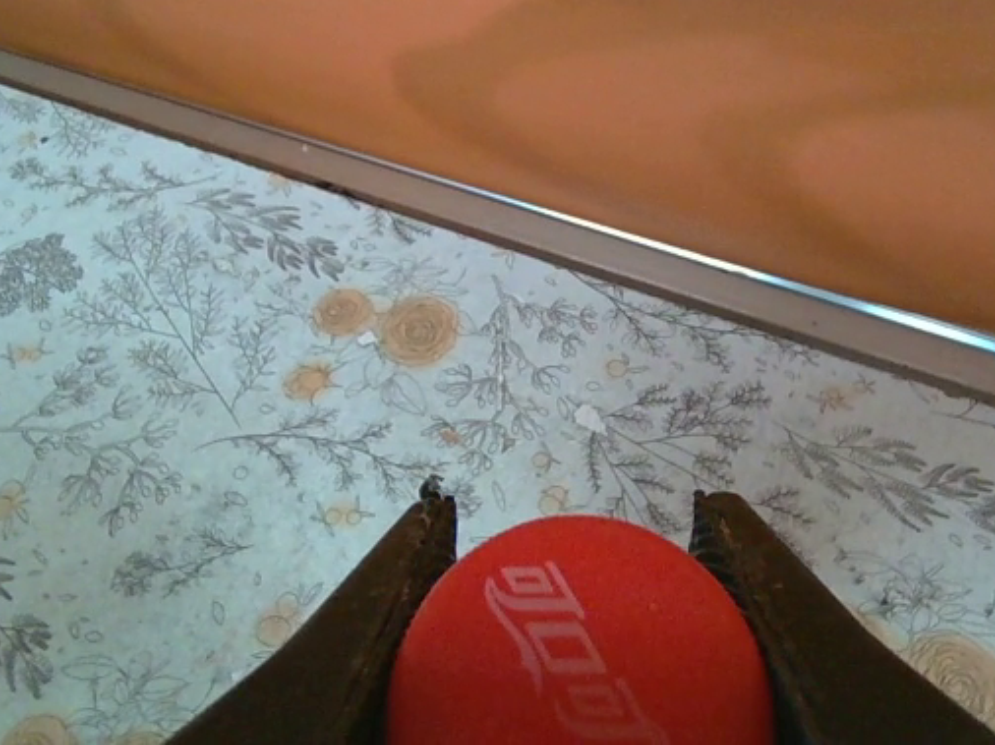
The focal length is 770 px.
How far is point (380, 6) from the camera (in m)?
0.37
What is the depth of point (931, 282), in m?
0.36
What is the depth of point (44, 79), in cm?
50.2
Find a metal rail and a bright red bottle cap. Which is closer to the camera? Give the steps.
Metal rail: at (750, 293), depth ~ 37.9 cm
Bright red bottle cap: at (583, 637), depth ~ 6.5 cm
Compare the depths: 6.5 < 37.9
Closer to the camera: bright red bottle cap
